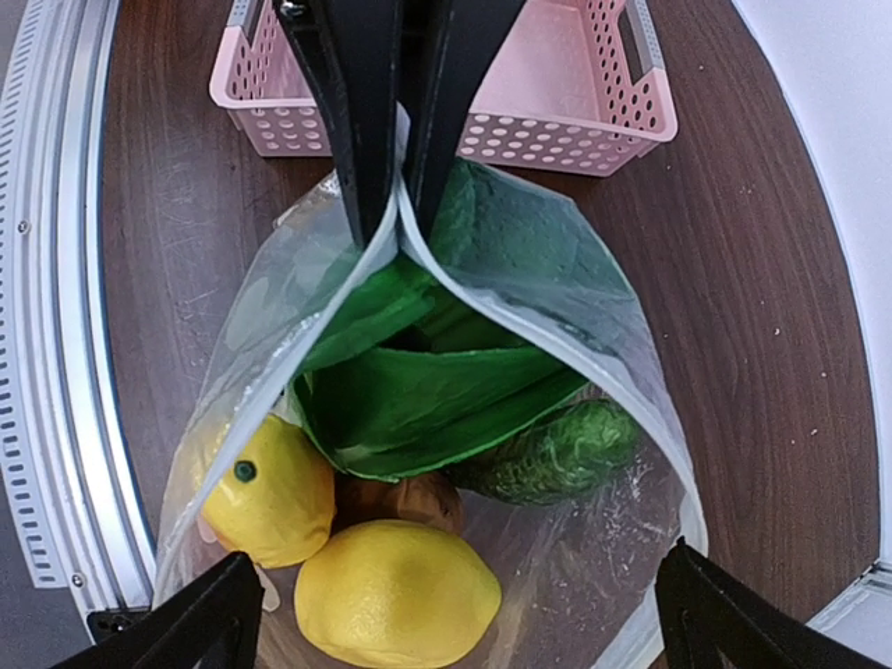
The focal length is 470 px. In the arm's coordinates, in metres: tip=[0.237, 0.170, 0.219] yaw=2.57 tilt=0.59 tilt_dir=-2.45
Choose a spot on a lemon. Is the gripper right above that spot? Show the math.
Lemon: at (395, 593)
Going straight down, the gripper lands at: (413, 500)
Gap right in the picture ~ -0.011 m
Gap up in the picture ~ -0.025 m
Picture right, in the arm's axes = (cos(yaw), sin(yaw)) = (cos(2.57), sin(2.57)) = (-0.841, 0.541)
Picture up, in the arm's axes = (-sin(yaw), cos(yaw)) = (-0.541, -0.841)
Move = gap right * picture right + gap up * picture up = -0.011 * (-0.841, 0.541) + (-0.025) * (-0.541, -0.841) = (0.023, 0.015) m
Target = tip + move = (0.237, 0.170) + (0.023, 0.015) = (0.260, 0.185) m
Length of the move = sqrt(0.023**2 + 0.015**2) = 0.027 m
Lined up (within 0.02 m)? 0.027 >= 0.02, so no
